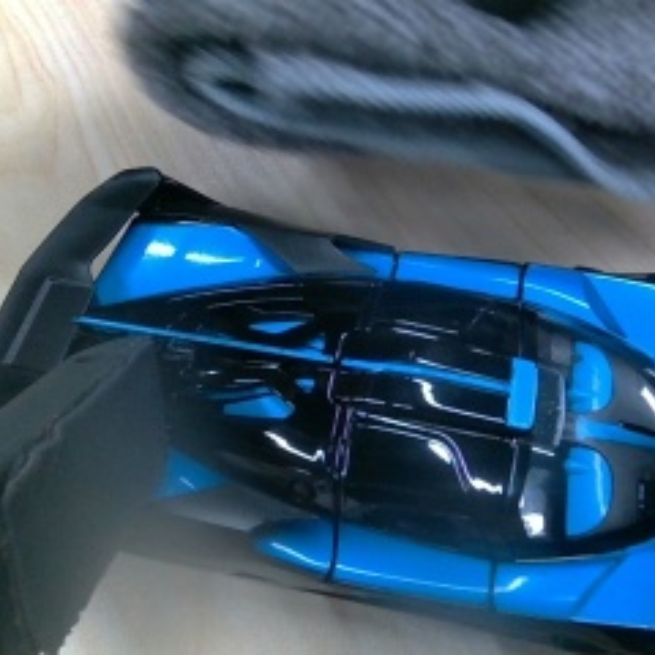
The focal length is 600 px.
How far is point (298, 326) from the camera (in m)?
0.101
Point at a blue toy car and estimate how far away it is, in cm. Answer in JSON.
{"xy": [435, 405], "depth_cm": 9.1}
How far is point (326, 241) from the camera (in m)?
0.115
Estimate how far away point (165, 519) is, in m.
0.094
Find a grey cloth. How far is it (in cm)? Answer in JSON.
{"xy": [648, 96], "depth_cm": 10.4}
